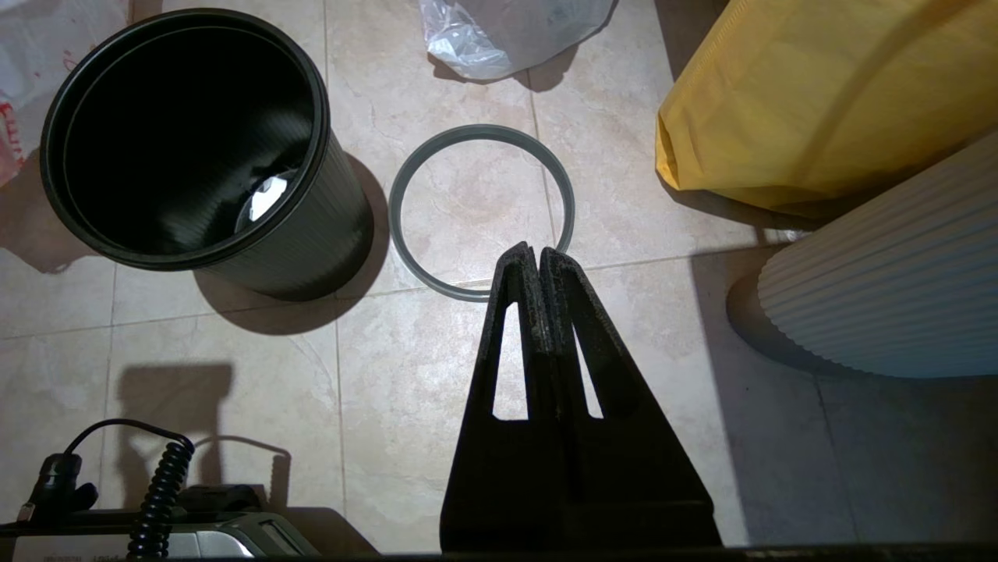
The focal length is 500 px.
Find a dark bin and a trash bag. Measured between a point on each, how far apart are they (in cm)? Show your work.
Dark bin: pixel (189, 114), depth ≈ 55.4 cm
Trash bag: pixel (490, 37), depth ≈ 70.5 cm
Offset in the image plane ≈ 36.9 cm
Depth offset = 70.5 - 55.4 = 15.1 cm
Distance = √(offset in the image plane² + depth offset²) = √(36.9² + 15.1²) = 39.9 cm
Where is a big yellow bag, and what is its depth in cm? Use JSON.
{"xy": [833, 92], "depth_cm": 43.7}
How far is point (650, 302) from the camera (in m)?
0.669
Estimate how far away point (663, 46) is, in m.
0.750
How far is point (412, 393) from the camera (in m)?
0.641
